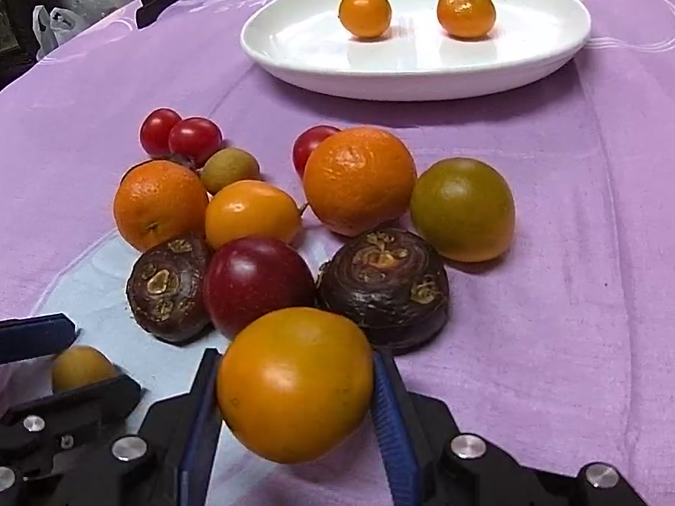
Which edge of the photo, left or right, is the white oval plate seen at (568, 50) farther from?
left
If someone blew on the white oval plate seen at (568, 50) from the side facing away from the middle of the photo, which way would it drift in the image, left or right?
left
